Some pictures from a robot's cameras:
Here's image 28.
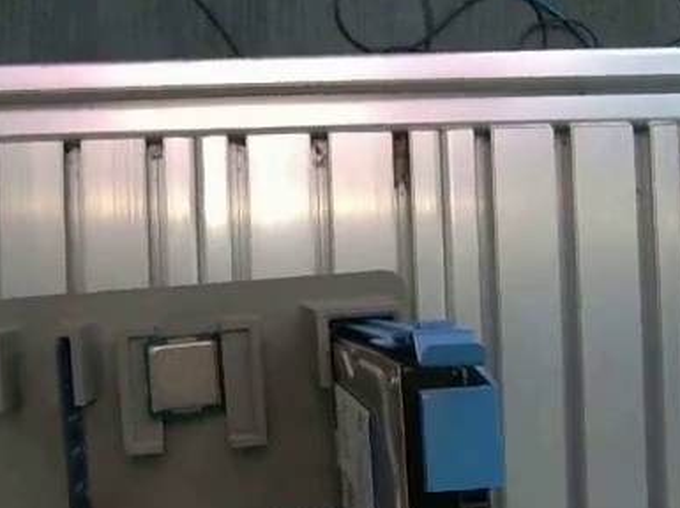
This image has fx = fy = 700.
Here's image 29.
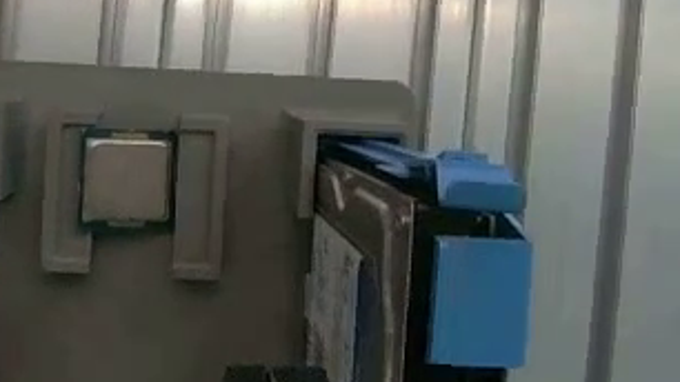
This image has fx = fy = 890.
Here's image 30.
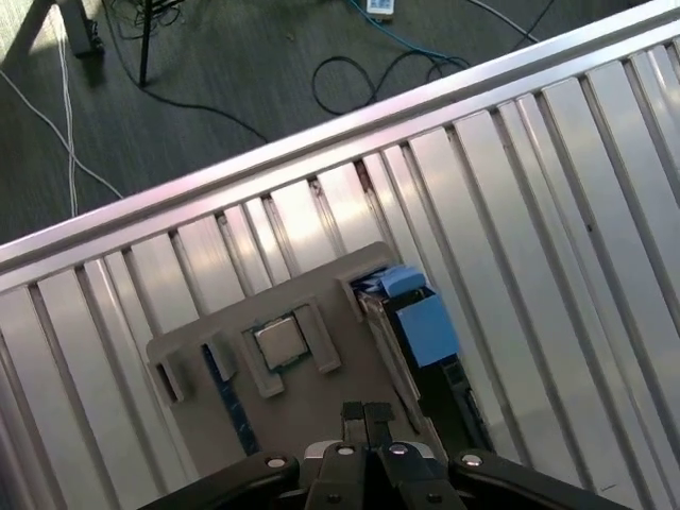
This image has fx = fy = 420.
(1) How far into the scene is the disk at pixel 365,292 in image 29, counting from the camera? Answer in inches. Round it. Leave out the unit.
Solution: 8
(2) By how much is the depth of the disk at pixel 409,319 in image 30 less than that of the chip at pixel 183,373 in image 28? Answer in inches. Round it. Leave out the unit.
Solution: 5
